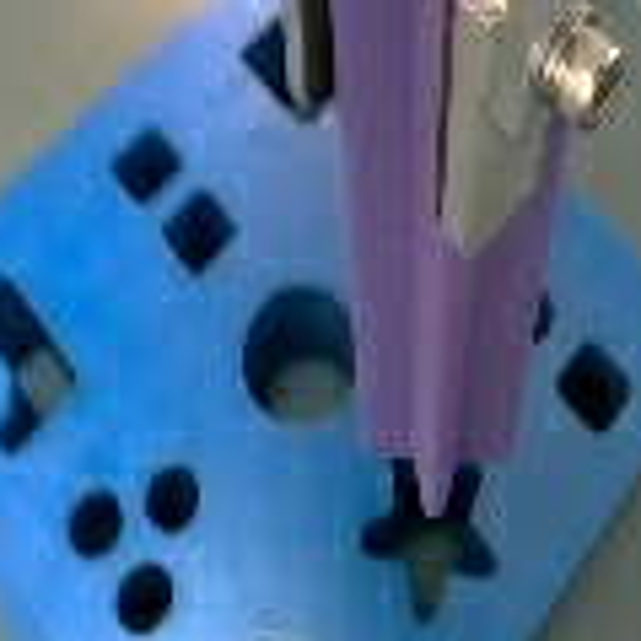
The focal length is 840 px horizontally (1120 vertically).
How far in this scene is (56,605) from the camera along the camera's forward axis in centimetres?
27.3

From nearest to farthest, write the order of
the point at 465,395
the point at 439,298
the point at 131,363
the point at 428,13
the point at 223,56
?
the point at 428,13
the point at 439,298
the point at 465,395
the point at 131,363
the point at 223,56

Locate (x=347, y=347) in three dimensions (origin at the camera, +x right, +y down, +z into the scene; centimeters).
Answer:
(1.1, 0.8, 32.6)

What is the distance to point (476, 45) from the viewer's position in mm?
109

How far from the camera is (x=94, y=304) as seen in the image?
0.311m

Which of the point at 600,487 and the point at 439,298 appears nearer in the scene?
the point at 439,298

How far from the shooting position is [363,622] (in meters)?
0.268

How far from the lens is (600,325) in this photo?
300 mm

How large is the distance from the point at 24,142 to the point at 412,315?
0.275 metres

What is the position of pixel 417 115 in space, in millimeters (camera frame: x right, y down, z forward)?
(17, -27, 144)

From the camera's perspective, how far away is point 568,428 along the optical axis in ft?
0.943

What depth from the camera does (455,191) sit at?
128 millimetres

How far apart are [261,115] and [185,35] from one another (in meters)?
0.045

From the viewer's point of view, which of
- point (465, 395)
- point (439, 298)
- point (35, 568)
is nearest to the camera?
point (439, 298)

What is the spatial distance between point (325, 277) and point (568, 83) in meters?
0.207

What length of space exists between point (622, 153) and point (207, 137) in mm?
192

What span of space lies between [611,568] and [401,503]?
0.084 meters

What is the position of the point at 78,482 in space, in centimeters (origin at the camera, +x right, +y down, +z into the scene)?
(-8.1, 4.1, 28.8)

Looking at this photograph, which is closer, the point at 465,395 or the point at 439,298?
the point at 439,298

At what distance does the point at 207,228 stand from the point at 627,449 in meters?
0.171

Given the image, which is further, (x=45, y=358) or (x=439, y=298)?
(x=45, y=358)

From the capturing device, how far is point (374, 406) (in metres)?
0.207

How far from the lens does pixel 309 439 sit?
29.0 centimetres
